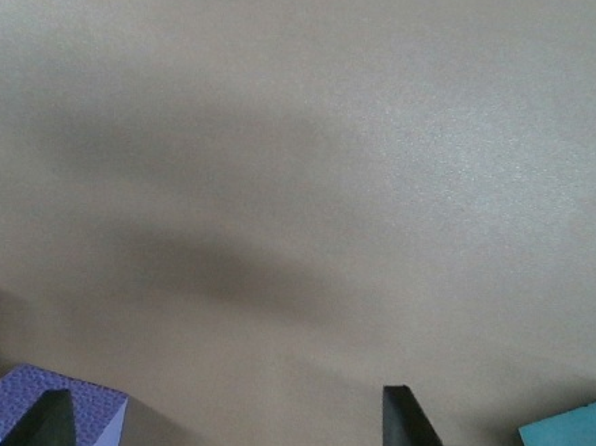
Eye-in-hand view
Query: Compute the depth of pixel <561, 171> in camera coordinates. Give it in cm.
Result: About 24.1 cm
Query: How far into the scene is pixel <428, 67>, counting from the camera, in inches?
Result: About 9.3 in
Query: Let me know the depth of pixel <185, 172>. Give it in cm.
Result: About 24.5 cm
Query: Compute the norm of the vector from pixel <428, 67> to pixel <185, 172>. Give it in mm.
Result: About 121 mm
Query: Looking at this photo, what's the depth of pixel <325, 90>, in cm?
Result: About 23.8 cm
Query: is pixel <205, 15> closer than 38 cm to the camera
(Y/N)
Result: Y
